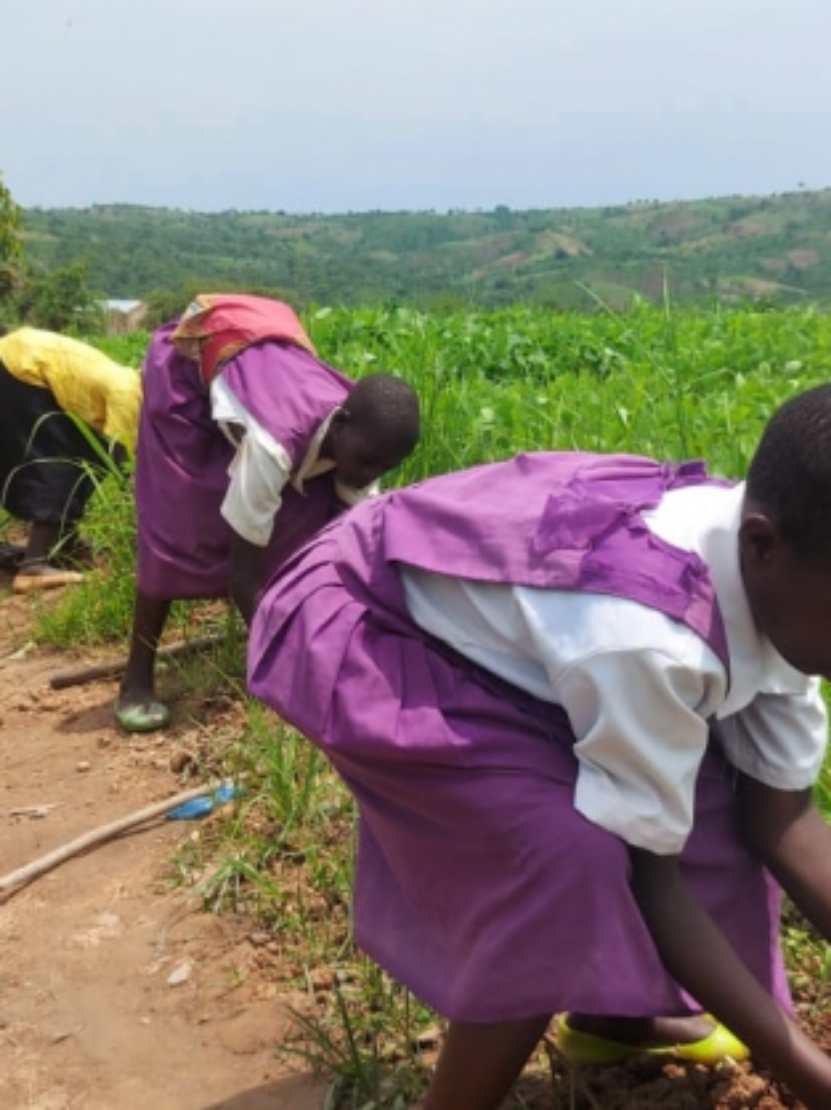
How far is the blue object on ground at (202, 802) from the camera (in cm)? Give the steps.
Edges: (169, 821), (237, 783)
Actual size ~ 18.1 cm
Size in the image = sqrt((237 - 169)**2 + (821 - 783)**2) = 78 px
Focal length ~ 1300 px
Distance from the camera = focal length * actual size / size in the image = 1300 * 18.1 / 78 = 301.7 cm
